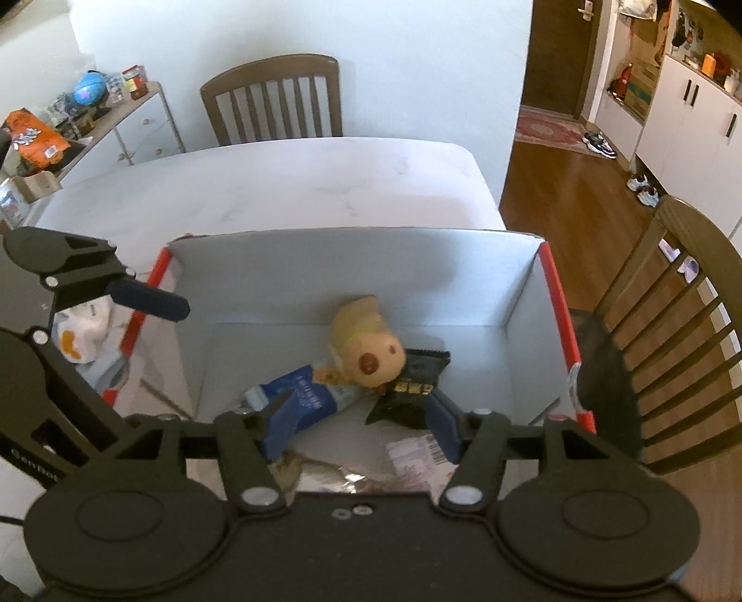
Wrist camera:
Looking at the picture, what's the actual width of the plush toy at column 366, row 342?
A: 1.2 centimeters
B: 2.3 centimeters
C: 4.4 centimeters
C: 4.4 centimeters

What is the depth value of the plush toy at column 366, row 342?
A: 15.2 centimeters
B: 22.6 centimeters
B: 22.6 centimeters

